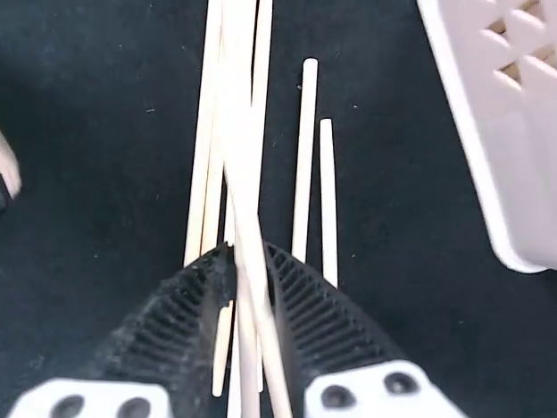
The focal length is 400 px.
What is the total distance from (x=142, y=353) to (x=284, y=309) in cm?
3.6

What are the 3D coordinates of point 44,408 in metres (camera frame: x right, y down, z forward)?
(-0.041, 0.035, 0.071)

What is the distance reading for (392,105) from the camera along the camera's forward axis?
0.173 metres

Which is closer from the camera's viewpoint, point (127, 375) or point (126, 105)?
point (127, 375)

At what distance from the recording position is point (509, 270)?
0.180 metres

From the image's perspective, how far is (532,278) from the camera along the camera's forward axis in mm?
182

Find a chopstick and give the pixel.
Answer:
[244, 171]

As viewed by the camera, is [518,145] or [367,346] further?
[518,145]

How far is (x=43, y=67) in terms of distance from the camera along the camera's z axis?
6.10 inches

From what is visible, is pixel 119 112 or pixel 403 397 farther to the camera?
pixel 119 112

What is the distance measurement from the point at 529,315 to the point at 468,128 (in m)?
0.087

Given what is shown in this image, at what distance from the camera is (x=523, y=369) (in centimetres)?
18.2

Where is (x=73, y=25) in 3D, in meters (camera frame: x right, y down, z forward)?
(-0.080, -0.072, 0.156)

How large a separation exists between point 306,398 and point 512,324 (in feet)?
0.471

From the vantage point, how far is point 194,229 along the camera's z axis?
0.161 m

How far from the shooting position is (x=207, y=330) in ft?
0.332

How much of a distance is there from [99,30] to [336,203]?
11.7 centimetres

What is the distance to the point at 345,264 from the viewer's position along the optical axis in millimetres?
171

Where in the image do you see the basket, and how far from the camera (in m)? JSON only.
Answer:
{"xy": [502, 127], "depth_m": 0.161}
